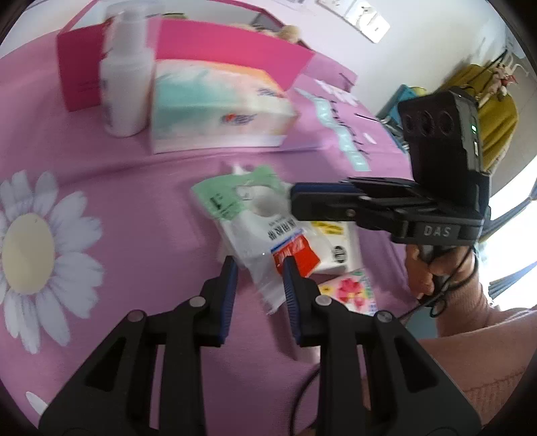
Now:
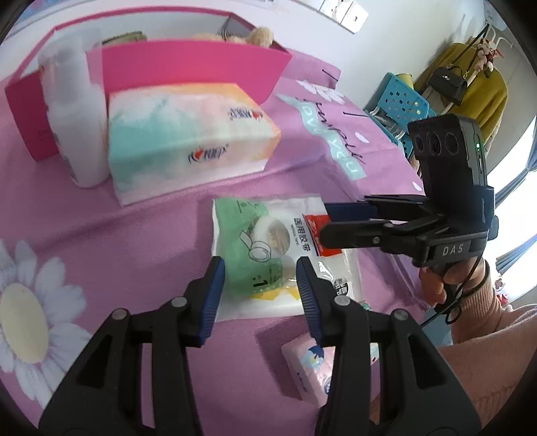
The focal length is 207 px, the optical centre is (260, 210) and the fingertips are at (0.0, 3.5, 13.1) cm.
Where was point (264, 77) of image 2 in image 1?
[288, 68]
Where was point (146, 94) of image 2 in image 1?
[189, 64]
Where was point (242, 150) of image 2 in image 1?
[266, 122]
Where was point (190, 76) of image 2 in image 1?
[226, 57]
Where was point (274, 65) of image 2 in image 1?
[297, 59]
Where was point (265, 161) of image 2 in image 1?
[283, 138]
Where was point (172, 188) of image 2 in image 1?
[201, 145]
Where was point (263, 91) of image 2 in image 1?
[286, 80]
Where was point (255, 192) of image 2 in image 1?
[271, 164]
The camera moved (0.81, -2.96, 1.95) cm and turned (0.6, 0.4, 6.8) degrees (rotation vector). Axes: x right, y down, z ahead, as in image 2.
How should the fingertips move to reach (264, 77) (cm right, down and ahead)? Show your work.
Same point in image 1: (288, 68)
Lens distortion: too large to triangulate
Depth by eye ≈ 19.5 cm
Right of the camera ≈ 0.4 cm
Down from the camera ≈ -14.7 cm
Offset = (right, down, depth) - fingertips = (0.4, -14.7, 19.5) - (0.0, 3.5, 13.1) = (0.4, -18.2, 6.4) cm
Between the fingers? no
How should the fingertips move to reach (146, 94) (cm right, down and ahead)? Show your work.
Same point in image 1: (189, 64)
Lens distortion: too large to triangulate
Depth by eye ≈ 11.7 cm
Right of the camera ≈ -8.4 cm
Down from the camera ≈ -8.6 cm
Offset = (right, down, depth) - fingertips = (-8.4, -8.6, 11.7) - (0.0, 3.5, 13.1) = (-8.4, -12.1, -1.4) cm
Between the fingers? no
